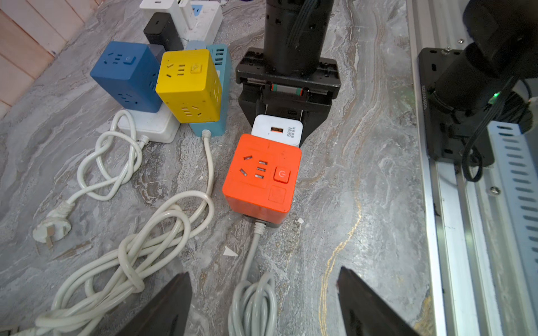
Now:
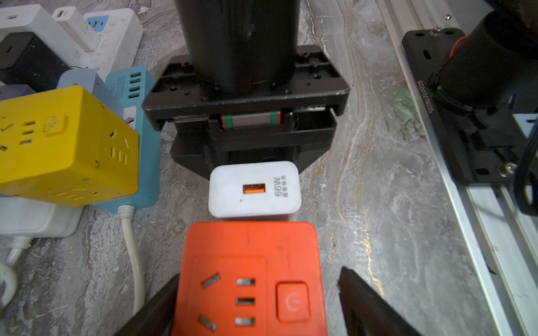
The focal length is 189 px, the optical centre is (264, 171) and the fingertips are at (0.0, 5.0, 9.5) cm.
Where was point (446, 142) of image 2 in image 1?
[429, 129]
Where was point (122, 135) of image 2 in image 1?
[217, 84]
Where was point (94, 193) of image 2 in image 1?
[199, 114]
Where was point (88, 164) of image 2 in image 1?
[208, 92]
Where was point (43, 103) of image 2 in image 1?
[189, 55]
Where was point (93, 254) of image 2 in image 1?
[183, 156]
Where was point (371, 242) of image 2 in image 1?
[359, 180]
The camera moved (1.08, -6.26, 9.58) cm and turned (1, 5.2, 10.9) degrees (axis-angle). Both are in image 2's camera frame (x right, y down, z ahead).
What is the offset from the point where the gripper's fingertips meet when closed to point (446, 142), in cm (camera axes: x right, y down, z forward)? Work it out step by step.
Same point in image 1: (429, 129)
Lens distortion: small
With the camera's turn undone = (429, 129) rotated by (-1, -5.2, -10.9) degrees = (391, 108)
Parallax in x = 391 - 446 = -55 px
Pixels from centre = 391 - 264 = 127 px
Depth = (focal length * move right - pixels from centre * move ahead) / parallax = (189 * 1.08 - 127 * 9.58) / (-55) = (204.12 - 1216.66) / (-55) = -1012.54 / (-55) = 18.4 cm
Right of the camera ≈ 17.9 cm
Down from the camera ≈ -2.7 cm
Offset = (right, down, depth) - fingertips = (17.9, -2.7, 18.4) - (0.0, 5.0, 9.5) = (17.9, -7.7, 8.9) cm
Would the fingertips close on that exact spot? no
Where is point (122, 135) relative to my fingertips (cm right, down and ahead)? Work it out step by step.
Same point in image 1: (217, 84)
Lens distortion: small
With the camera's turn undone = (217, 84) rotated by (-1, -5.2, -10.9) degrees = (183, 98)
Parallax in x = 183 - 122 = 61 px
Pixels from centre = 183 - 264 = -81 px
Depth = (focal length * move right - pixels from centre * move ahead) / parallax = (189 * 1.08 - (-81) * 9.58) / 61 = (204.12 - (-775.98)) / 61 = 980.1 / 61 = 16.1 cm
Right of the camera ≈ -12.1 cm
Down from the camera ≈ -2.9 cm
Offset = (right, down, depth) - fingertips = (-12.1, -2.9, 16.1) - (0.0, 5.0, 9.5) = (-12.1, -7.9, 6.6) cm
Would the fingertips close on that exact spot? no
